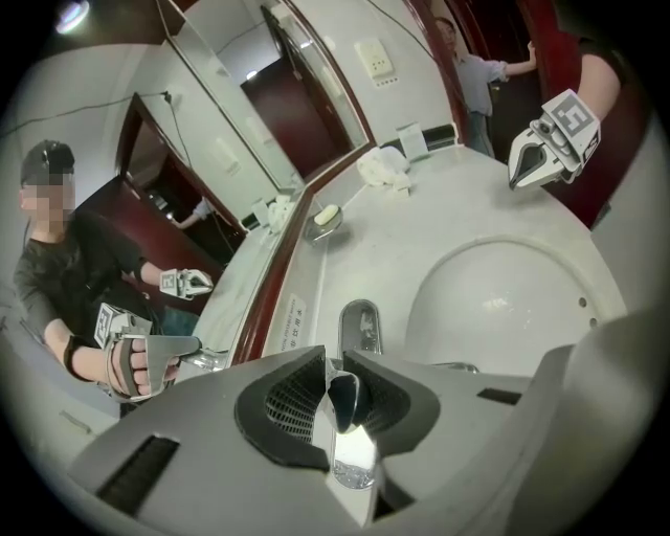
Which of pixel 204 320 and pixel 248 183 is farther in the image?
pixel 248 183

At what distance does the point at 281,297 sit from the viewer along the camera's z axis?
0.725 ft

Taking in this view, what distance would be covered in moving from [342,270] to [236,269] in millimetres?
528

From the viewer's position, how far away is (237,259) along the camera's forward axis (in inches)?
27.73

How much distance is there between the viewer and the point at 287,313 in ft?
0.735

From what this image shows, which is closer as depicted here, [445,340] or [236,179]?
[445,340]

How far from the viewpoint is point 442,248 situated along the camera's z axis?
0.832 ft

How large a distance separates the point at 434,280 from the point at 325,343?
212mm

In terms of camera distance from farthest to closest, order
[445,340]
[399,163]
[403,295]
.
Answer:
[399,163], [403,295], [445,340]

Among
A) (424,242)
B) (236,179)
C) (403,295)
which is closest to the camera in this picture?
(403,295)

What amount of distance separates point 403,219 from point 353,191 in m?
0.252

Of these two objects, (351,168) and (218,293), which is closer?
(351,168)

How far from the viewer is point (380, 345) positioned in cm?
20.2

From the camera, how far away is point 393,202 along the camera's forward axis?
0.411 metres

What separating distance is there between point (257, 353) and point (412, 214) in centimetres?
40.3

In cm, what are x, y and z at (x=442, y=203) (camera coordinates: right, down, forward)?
(26.3, -15.0, 32.2)

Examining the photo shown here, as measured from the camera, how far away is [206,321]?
474 millimetres

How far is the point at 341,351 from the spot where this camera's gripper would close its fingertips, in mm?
131

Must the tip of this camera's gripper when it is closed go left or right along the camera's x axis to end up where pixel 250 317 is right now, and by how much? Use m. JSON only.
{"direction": "left", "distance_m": 0.103}

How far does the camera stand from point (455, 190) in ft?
1.074

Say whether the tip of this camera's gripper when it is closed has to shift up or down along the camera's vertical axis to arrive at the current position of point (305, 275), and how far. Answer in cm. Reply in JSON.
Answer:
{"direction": "up", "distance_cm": 3.4}

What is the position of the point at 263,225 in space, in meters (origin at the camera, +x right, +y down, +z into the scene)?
(-0.387, -0.224, 0.826)

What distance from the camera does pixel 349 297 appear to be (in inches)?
11.04

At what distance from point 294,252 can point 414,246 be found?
227mm

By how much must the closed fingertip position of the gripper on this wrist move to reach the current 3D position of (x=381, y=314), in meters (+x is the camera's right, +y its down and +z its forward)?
(0.067, 0.023, 0.123)

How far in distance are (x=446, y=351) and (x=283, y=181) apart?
32.09 inches

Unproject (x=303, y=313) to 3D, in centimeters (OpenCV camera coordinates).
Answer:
(-5.0, 8.1, 25.8)
